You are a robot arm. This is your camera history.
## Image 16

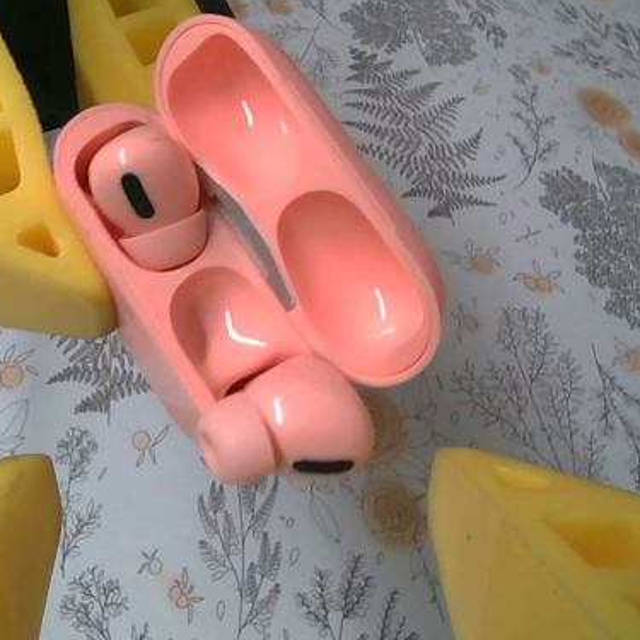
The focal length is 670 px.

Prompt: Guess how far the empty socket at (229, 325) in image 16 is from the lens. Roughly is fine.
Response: 10 centimeters.

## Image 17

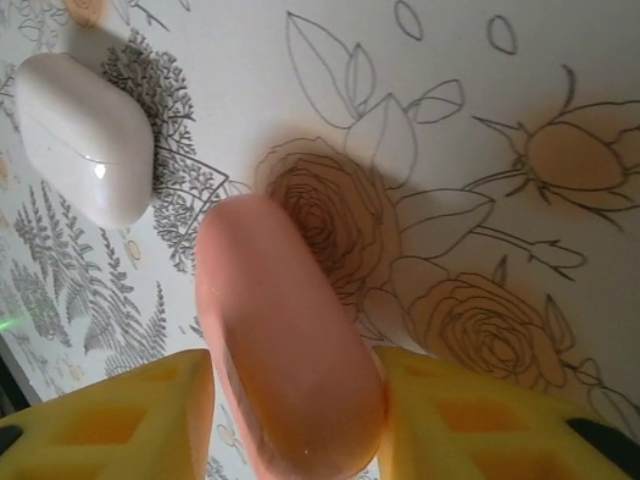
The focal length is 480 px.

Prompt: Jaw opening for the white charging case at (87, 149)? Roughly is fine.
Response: 6 centimeters.

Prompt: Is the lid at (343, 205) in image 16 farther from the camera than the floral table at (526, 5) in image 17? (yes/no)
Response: Yes.

